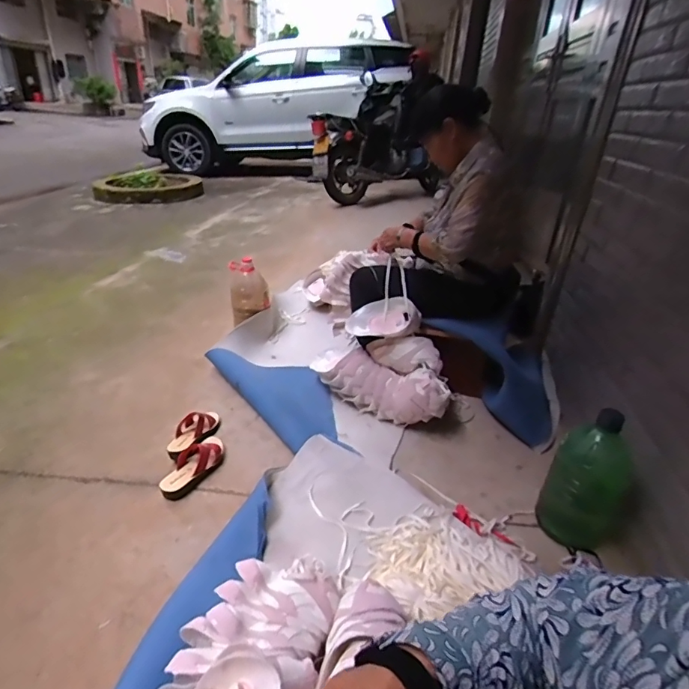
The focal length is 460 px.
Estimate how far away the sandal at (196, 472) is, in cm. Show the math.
Edges: (161, 493), (221, 441)
Physical size: about 21.9 cm
Size in the image = sqrt((221 - 161)^2 + (493 - 441)^2) = 79 px
Distance from the camera = focal length * physical size / size in the image = 460 * 21.9 / 79 = 127.5 cm
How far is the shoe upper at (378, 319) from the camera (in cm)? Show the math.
Edges: (345, 324), (421, 314)
Physical size: about 25.3 cm
Size in the image = sqrt((421 - 345)^2 + (324 - 314)^2) = 77 px
Distance from the camera = focal length * physical size / size in the image = 460 * 25.3 / 77 = 151.1 cm
